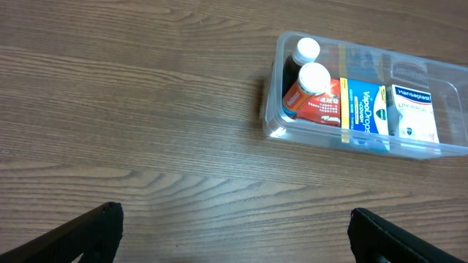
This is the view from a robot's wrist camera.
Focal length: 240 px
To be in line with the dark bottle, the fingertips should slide eighty-six millimetres to the right.
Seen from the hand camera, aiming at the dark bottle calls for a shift up.
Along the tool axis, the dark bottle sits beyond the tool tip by two hundred thirty millimetres.
